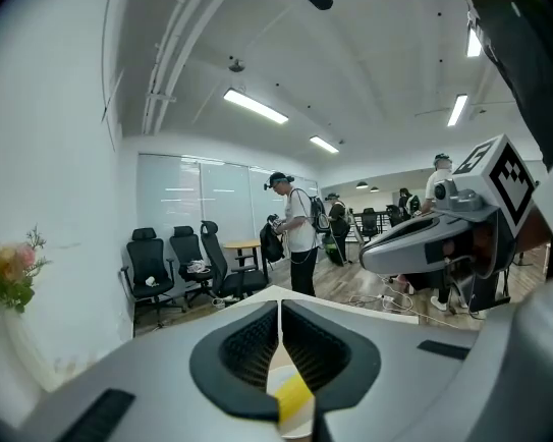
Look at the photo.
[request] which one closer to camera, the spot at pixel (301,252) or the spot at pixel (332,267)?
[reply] the spot at pixel (301,252)
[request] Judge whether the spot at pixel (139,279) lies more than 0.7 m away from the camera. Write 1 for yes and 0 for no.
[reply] 1
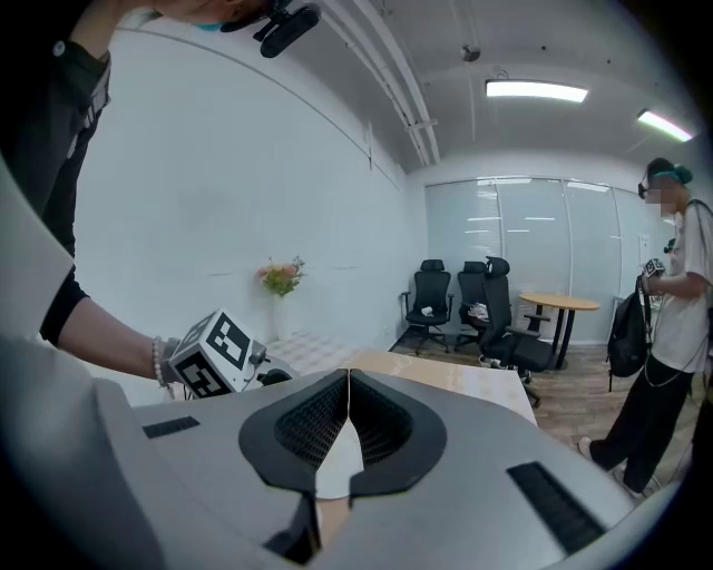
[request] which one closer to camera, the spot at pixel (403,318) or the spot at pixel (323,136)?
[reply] the spot at pixel (323,136)
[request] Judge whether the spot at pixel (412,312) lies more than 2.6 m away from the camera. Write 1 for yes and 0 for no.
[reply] 0
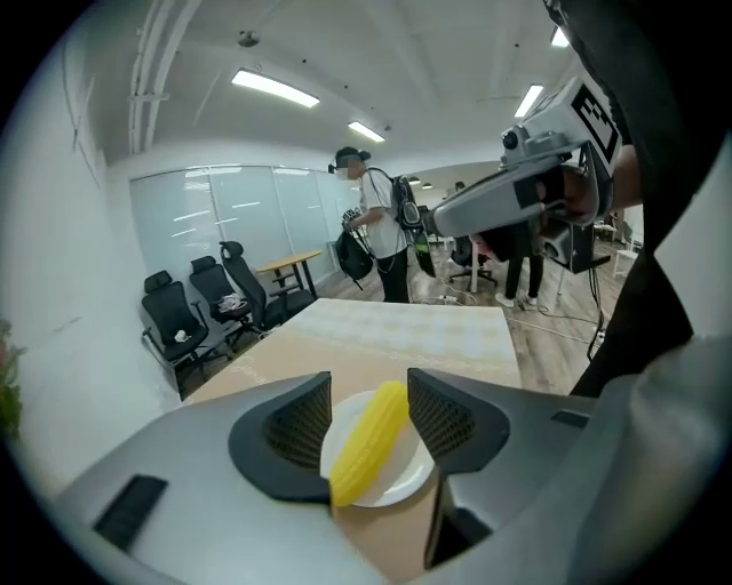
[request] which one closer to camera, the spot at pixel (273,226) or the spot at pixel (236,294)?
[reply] the spot at pixel (236,294)
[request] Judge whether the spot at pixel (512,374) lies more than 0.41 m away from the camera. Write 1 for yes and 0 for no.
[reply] 0
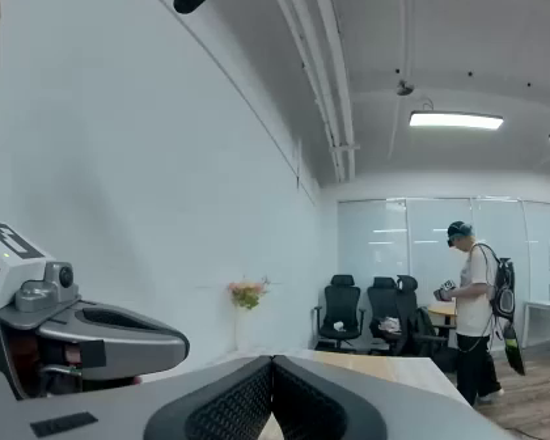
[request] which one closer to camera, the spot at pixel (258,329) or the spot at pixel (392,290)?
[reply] the spot at pixel (258,329)
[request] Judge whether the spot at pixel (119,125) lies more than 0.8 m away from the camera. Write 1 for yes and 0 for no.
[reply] 0
